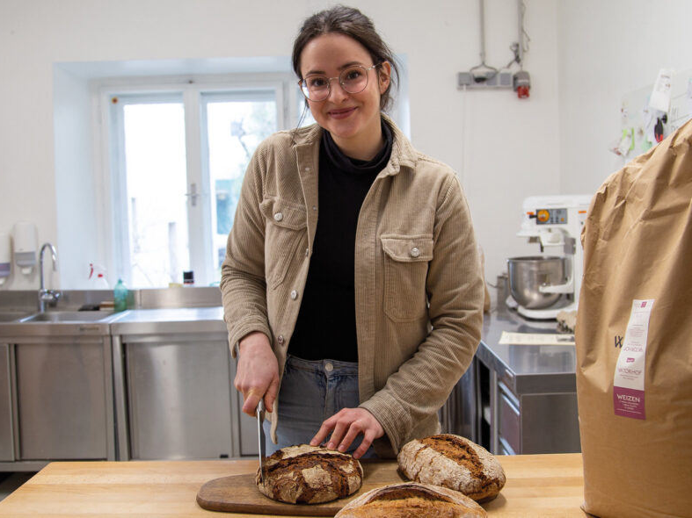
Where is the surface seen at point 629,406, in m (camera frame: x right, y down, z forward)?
(0.34, 0.18, 0.75)

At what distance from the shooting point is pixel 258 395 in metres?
1.06

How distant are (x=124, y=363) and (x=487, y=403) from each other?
1.63 metres

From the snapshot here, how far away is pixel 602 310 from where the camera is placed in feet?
2.66

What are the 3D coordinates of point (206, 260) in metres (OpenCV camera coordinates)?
(-0.83, 0.01, 3.63)

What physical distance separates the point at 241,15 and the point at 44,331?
185 cm

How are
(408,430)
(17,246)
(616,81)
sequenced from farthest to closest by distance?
(17,246), (616,81), (408,430)

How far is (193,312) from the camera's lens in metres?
3.12

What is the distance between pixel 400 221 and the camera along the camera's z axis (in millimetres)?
1193

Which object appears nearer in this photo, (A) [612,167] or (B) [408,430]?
(B) [408,430]

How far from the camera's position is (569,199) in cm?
245

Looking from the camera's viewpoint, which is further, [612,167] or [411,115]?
[411,115]

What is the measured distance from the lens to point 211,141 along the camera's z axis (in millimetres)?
3640

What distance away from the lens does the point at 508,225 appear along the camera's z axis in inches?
129

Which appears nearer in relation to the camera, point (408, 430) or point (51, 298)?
point (408, 430)

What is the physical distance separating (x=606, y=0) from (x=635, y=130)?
66 cm

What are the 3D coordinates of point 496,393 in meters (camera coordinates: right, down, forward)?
(0.48, 0.43, 2.01)

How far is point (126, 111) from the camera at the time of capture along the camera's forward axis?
3.64m

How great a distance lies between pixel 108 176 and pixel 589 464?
132 inches

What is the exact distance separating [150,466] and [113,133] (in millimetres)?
2945

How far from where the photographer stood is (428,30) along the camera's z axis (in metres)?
3.23

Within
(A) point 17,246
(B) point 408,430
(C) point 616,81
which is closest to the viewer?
(B) point 408,430

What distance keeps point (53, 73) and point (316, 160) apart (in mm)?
2520
